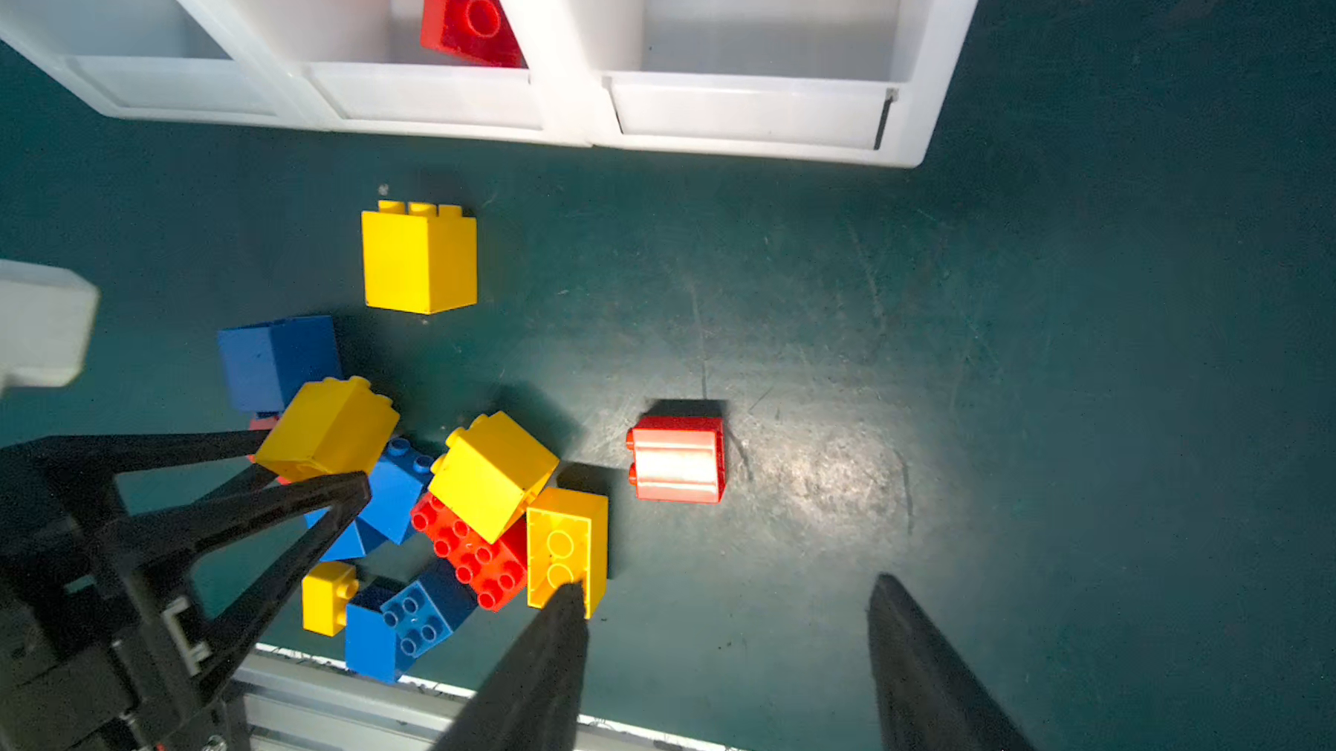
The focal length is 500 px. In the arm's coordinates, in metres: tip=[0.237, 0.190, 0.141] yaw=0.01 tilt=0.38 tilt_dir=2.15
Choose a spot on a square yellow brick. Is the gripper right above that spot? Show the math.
Square yellow brick: at (418, 249)
Going straight down, the gripper lands at: (772, 403)
Gap right in the picture: about -0.146 m
Gap up in the picture: about 0.063 m
Picture right, in the arm's axes = (cos(yaw), sin(yaw)) = (cos(0.01), sin(0.01)) = (1.000, 0.010)
Picture up, in the arm's axes = (-sin(yaw), cos(yaw)) = (-0.010, 1.000)
Move = gap right * picture right + gap up * picture up = -0.146 * (1.000, 0.010) + 0.063 * (-0.010, 1.000) = (-0.147, 0.062) m
New position = tip + move = (0.237, 0.190) + (-0.147, 0.062) = (0.090, 0.252) m
Length of the move = sqrt((-0.147)^2 + 0.062^2) = 0.160 m
Lined up (within 0.02 m)? 0.160 >= 0.02, so no
